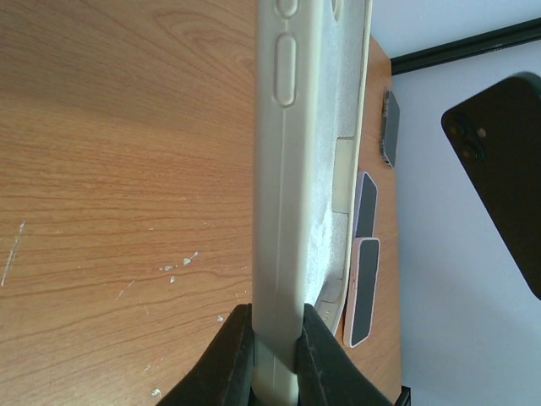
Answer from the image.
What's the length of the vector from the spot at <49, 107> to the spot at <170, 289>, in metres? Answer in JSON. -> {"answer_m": 0.129}
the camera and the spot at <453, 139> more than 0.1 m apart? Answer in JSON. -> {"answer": true}
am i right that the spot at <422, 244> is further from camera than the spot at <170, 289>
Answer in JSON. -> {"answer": true}
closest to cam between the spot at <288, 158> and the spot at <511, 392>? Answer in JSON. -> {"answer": "spot at <288, 158>"}
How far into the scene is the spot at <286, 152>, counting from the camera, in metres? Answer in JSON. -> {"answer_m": 0.067}
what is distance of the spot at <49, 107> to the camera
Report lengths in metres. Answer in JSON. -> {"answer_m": 0.166}
